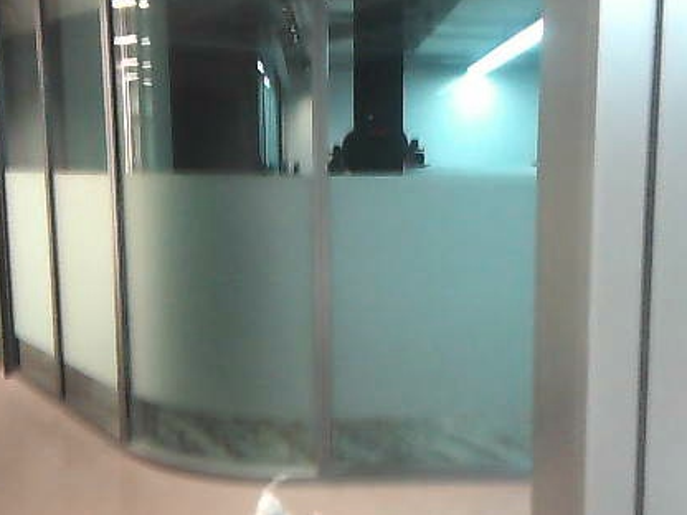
farther target (the point at x=83, y=446, the point at x=423, y=48)	the point at x=83, y=446
farther target (the point at x=344, y=66, the point at x=23, y=47)	the point at x=23, y=47
viewer distance to the point at x=304, y=98	2.80 m
the point at x=344, y=66 ↔ the point at x=142, y=339 distance	1.34 m
the point at x=83, y=446–the point at x=23, y=47 distance	1.85 m
measured depth of the point at x=142, y=339	3.02 m
camera range to the point at x=149, y=66	2.92 m
